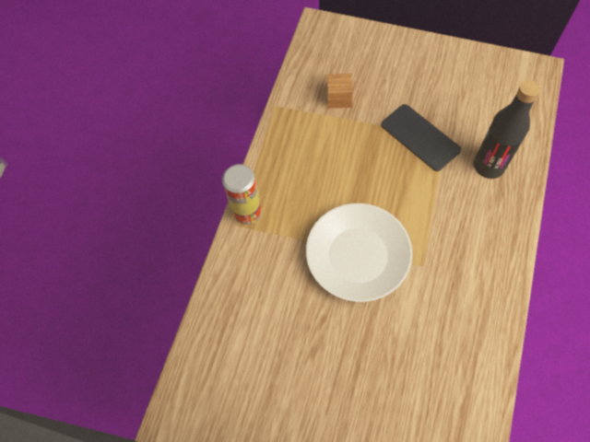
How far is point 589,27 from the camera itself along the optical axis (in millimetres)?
2407

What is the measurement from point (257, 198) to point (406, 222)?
272 mm

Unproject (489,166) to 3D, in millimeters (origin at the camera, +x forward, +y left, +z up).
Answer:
(1035, -350, 98)

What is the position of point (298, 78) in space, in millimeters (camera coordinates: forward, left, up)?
(1185, -7, 293)

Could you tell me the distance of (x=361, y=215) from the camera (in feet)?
3.390

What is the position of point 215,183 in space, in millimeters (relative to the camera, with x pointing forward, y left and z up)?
(2165, 299, 140)

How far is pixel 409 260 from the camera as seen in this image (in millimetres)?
984

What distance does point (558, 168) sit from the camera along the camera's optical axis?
7.005ft

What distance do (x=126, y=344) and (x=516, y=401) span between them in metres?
1.266

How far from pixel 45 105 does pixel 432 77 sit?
1.759 meters

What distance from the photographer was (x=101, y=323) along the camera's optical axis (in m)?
1.954

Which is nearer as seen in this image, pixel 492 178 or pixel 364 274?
pixel 364 274

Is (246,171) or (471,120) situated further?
(471,120)

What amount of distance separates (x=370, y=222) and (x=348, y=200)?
0.063m

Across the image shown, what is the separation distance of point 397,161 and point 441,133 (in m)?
0.103

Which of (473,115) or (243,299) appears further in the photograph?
(473,115)

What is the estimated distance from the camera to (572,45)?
7.777 feet

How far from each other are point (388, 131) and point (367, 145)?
51 millimetres

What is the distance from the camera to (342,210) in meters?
1.031

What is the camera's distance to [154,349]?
1.910 metres

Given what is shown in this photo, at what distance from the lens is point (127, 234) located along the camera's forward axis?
6.860 feet
